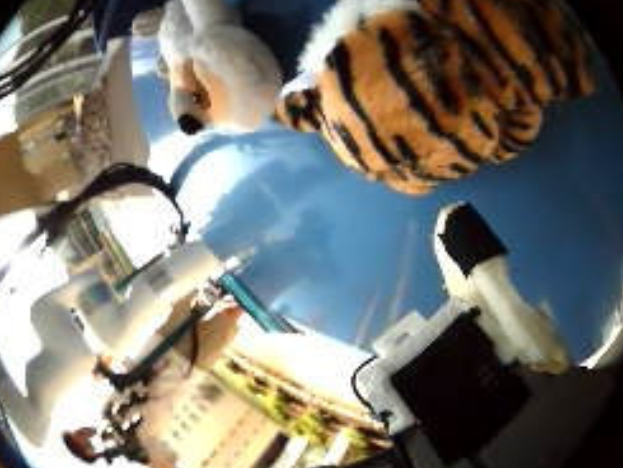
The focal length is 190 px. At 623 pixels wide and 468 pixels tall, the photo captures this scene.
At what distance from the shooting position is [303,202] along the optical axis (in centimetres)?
18.2

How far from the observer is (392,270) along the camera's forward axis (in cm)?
17.3

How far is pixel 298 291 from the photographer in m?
0.265

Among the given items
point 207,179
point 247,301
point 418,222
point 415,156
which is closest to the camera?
point 415,156

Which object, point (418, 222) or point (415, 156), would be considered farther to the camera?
point (418, 222)

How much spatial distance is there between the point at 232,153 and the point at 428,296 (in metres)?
0.248

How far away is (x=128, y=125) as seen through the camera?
167.9cm

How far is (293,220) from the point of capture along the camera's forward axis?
19.9 cm

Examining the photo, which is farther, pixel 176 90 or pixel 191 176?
pixel 191 176

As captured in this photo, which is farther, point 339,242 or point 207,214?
point 207,214

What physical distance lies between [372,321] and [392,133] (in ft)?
0.723

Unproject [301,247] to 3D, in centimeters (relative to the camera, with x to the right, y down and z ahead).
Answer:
(-1.1, 1.6, 21.5)

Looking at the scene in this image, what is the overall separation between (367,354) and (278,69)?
0.357 m

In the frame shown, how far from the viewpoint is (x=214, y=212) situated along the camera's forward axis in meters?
0.268

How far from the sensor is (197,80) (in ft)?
0.251

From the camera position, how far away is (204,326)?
817 mm

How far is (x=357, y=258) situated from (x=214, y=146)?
20.1 cm

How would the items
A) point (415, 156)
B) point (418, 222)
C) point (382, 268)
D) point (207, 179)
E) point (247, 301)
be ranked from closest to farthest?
point (415, 156), point (418, 222), point (382, 268), point (207, 179), point (247, 301)

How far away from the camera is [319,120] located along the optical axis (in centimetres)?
8.7

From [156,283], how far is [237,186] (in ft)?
0.893

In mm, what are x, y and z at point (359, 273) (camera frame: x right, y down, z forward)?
(49, 40, 194)

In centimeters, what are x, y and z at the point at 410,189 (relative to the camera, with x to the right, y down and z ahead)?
(6.0, -2.6, 10.8)

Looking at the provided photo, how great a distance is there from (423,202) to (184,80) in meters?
0.174
